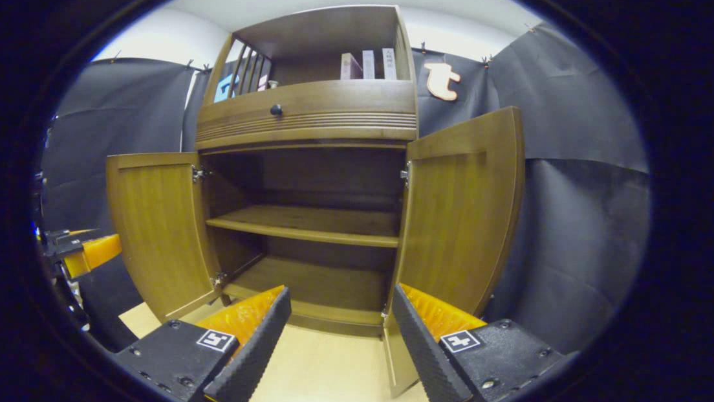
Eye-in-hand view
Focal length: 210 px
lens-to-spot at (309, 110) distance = 37 centimeters
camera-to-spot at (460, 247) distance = 17 centimeters
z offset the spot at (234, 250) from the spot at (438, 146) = 38 centimeters
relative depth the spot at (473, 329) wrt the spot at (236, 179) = -53 centimeters
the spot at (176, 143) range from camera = 76 centimeters
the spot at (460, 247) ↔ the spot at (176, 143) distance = 130 centimeters
